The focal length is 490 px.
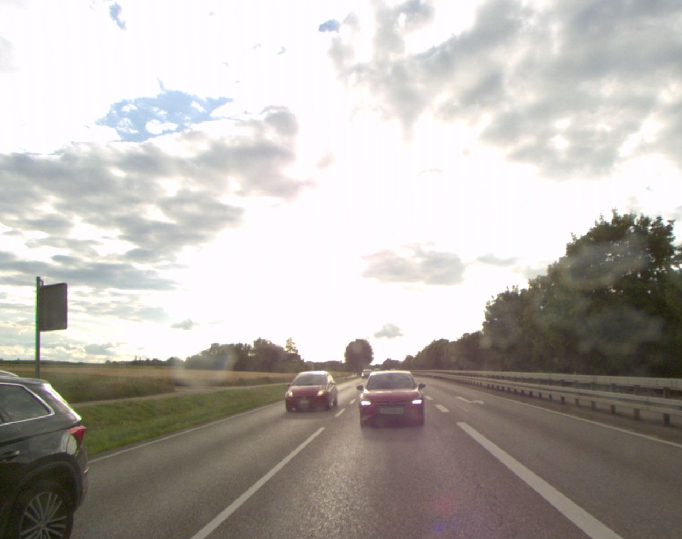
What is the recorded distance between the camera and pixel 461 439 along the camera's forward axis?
10.1m

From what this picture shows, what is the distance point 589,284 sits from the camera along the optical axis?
36658mm

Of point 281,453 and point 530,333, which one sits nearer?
point 281,453

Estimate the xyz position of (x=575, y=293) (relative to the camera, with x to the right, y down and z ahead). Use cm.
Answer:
(1944, 192, 3895)

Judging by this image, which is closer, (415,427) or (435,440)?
(435,440)

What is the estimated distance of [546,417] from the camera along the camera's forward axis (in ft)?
44.8

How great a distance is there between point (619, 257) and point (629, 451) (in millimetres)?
30605

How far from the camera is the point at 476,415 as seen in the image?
15.1m

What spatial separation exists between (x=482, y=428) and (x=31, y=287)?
10.8 meters

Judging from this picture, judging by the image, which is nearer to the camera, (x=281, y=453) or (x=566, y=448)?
(x=566, y=448)

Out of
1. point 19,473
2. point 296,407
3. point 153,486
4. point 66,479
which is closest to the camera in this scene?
point 19,473

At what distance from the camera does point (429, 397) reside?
2331 centimetres

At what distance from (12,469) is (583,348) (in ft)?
145

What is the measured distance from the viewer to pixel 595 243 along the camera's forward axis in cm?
3820

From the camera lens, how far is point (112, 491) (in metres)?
6.94

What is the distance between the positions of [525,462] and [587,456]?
1.27m

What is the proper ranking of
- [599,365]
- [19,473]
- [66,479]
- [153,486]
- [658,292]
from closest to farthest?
[19,473] → [66,479] → [153,486] → [658,292] → [599,365]

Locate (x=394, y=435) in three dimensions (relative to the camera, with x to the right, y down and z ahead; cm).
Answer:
(133, 402, 1129)

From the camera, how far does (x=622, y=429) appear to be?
10.2m

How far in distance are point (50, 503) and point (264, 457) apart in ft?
17.9

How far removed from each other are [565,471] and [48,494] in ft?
21.5

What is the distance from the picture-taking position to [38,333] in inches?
443

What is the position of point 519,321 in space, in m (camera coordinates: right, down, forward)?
(24.12, 6.85, 63.48)
